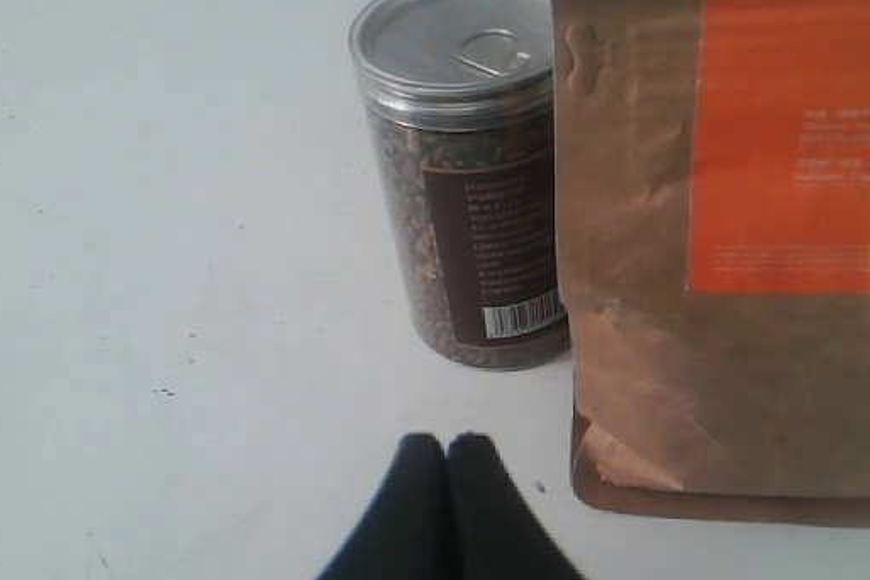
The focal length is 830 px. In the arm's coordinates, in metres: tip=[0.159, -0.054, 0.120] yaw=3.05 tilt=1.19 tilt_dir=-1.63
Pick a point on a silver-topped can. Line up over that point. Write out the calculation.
Silver-topped can: at (462, 158)
Spot straight below the gripper: below the image
Error right in the image ≈ 0.004 m
Error up in the image ≈ 0.132 m
Image right, in the arm's axes = (cos(yaw), sin(yaw)) = (cos(3.05), sin(3.05)) = (-0.996, 0.091)
Image up, in the arm's axes = (-sin(yaw), cos(yaw)) = (-0.091, -0.996)
Move = error right × image right + error up × image up = 0.004 × (-0.996, 0.091) + 0.132 × (-0.091, -0.996) = (-0.016, -0.131) m
Goal = tip + move = (0.159, -0.054) + (-0.016, -0.131) = (0.143, -0.185) m
Distance to move = √((-0.016)² + (-0.131)²) = 0.132 m
Lined up already (within 0.02 m)? 0.132 ≥ 0.02, so no
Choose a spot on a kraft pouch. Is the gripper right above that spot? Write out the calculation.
Kraft pouch: at (774, 241)
Spot straight below the gripper: below the image
Error right in the image ≈ 0.075 m
Error up in the image ≈ 0.081 m
Image right, in the arm's axes = (cos(yaw), sin(yaw)) = (cos(3.05), sin(3.05)) = (-0.996, 0.091)
Image up, in the arm's axes = (-sin(yaw), cos(yaw)) = (-0.091, -0.996)
Move = error right × image right + error up × image up = 0.075 × (-0.996, 0.091) + 0.081 × (-0.091, -0.996) = (-0.082, -0.074) m
Goal = tip + move = (0.159, -0.054) + (-0.082, -0.074) = (0.077, -0.128) m
Distance to move = √((-0.082)² + (-0.074)²) = 0.110 m
Lined up (within 0.02 m)? 0.110 ≥ 0.02, so no
